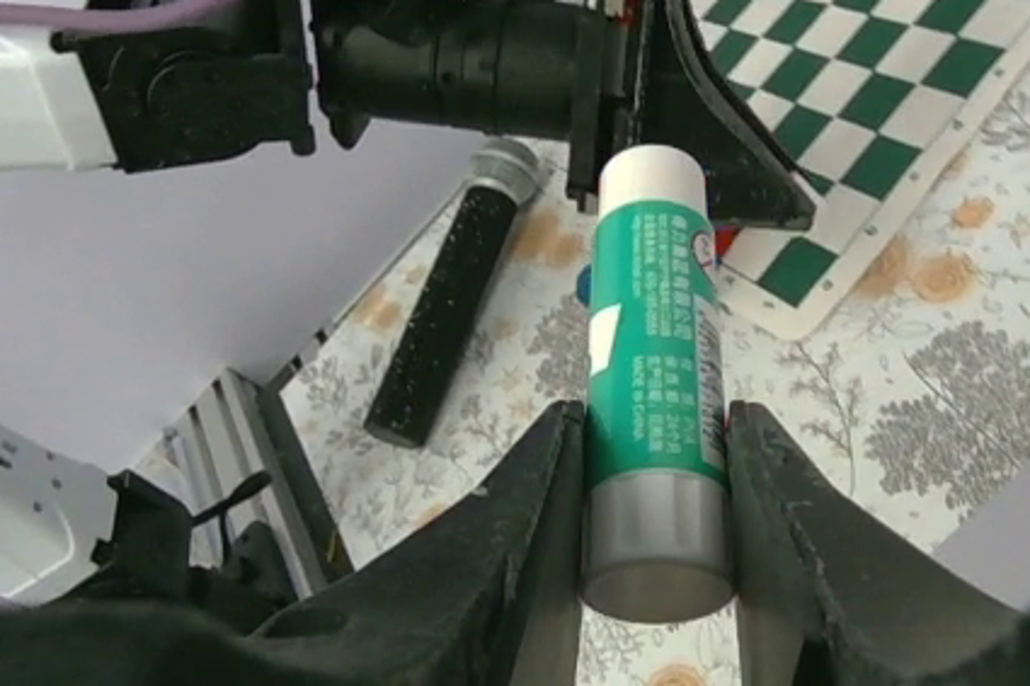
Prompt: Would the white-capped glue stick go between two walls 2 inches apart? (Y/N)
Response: Y

